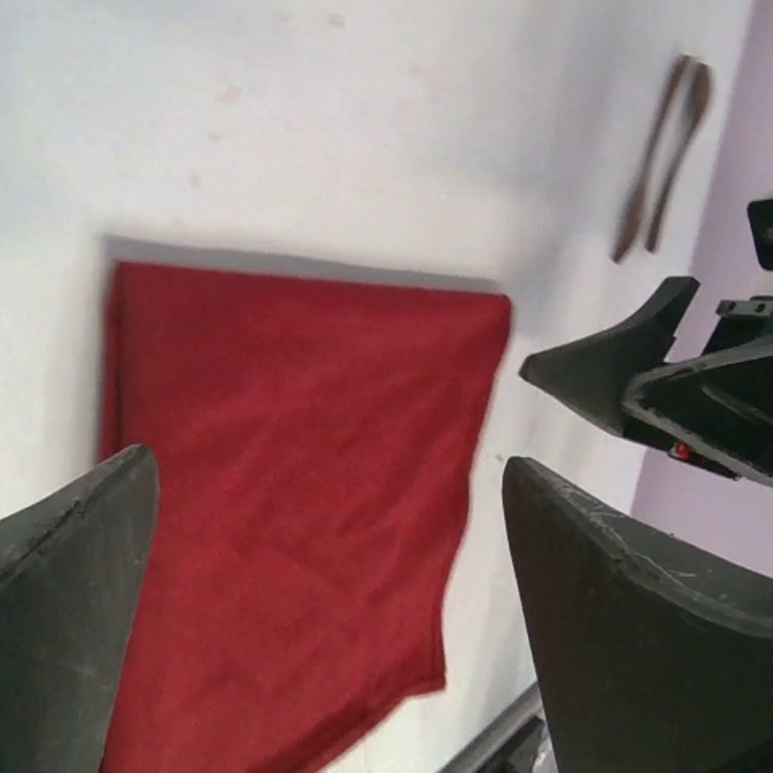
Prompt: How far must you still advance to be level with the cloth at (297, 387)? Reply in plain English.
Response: To be level with the cloth at (297, 387), the gripper must still advance 98 millimetres.

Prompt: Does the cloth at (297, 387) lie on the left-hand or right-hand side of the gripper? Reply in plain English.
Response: The side of the gripper that the cloth at (297, 387) is on is the left.

